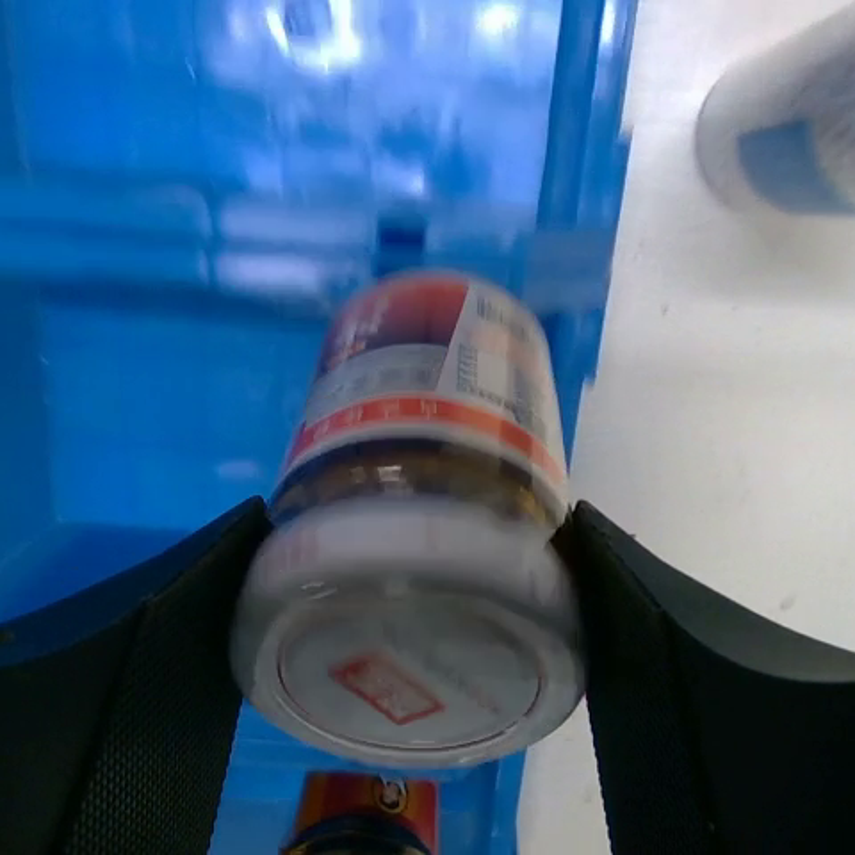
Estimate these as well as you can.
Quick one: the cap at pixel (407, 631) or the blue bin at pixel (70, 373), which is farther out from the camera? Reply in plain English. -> Seen from the camera, of the blue bin at pixel (70, 373) and the cap at pixel (407, 631) the further one is the blue bin.
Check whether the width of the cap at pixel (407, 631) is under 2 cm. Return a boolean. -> false
